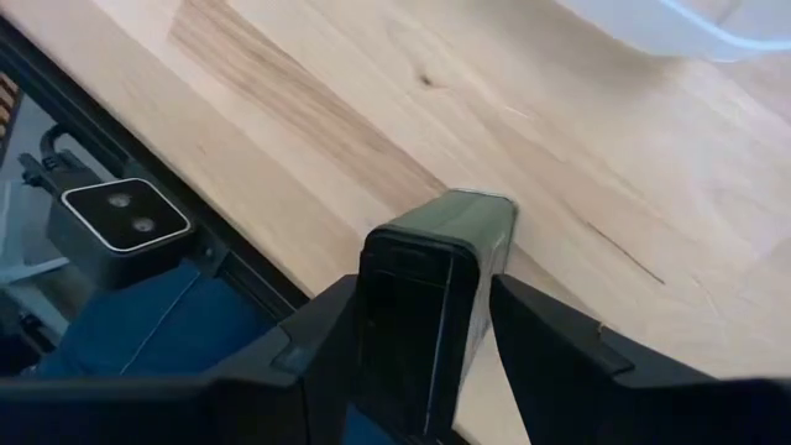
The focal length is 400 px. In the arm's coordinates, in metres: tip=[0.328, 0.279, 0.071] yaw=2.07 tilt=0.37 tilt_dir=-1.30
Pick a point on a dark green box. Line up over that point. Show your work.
Dark green box: pixel (433, 297)
Where the gripper would land: (433, 291)
Error right in the image ≈ 0.002 m
Error up in the image ≈ 0.001 m
Image right, in the arm's axes = (cos(yaw), sin(yaw)) = (cos(2.07), sin(2.07)) = (-0.479, 0.878)
Image up, in the arm's axes = (-sin(yaw), cos(yaw)) = (-0.878, -0.479)
Move = error right × image right + error up × image up = 0.002 × (-0.479, 0.878) + 0.001 × (-0.878, -0.479) = (-0.002, 0.001) m
New position = tip + move = (0.328, 0.279) + (-0.002, 0.001) = (0.326, 0.280) m
Distance to move = √((-0.002)² + 0.001²) = 0.002 m
Lined up already (within 0.02 m)? 0.002 < 0.02, so yes
